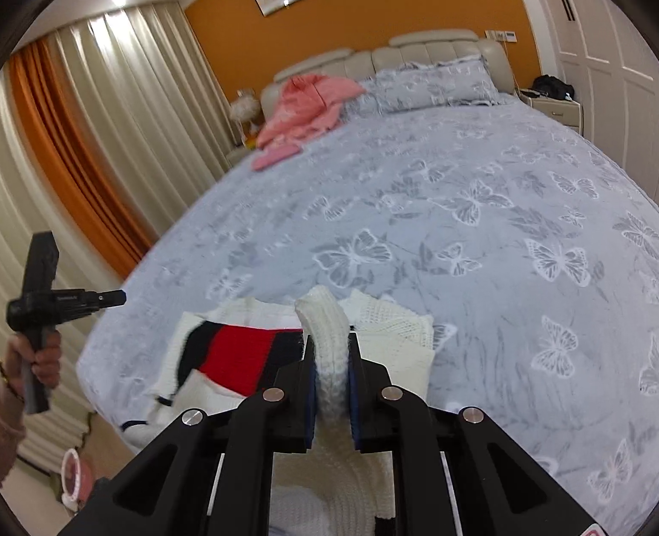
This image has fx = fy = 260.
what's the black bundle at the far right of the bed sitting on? it's sitting on top of the bedside table.
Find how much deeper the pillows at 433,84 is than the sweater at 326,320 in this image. About 36.7 inches further away.
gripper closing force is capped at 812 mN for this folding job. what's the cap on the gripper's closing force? the closing force is capped at 812 mN.
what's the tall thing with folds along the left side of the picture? it's a set of long curtains, cream with an orange panel.
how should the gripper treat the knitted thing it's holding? grip it gently and lift slowly so the knit doesn't snag or stretch.
